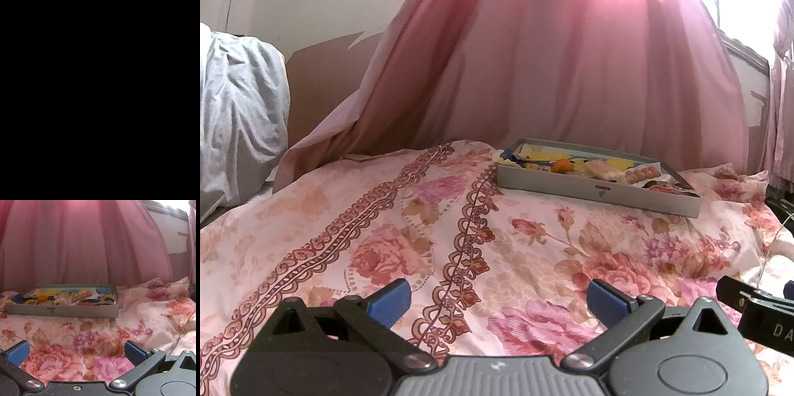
Would the shallow grey box near (61, 311) be more than 16 cm from the camera in this shot?

Yes

Range to the pink curtain near (71, 241)? Answer in centimeters.

The camera's distance to the pink curtain near (71, 241) comes out to 67.0 cm.

How do point (41, 377) and point (164, 251) compare, which is closer to the camera?

Of point (41, 377) and point (164, 251), the camera is closer to point (41, 377).

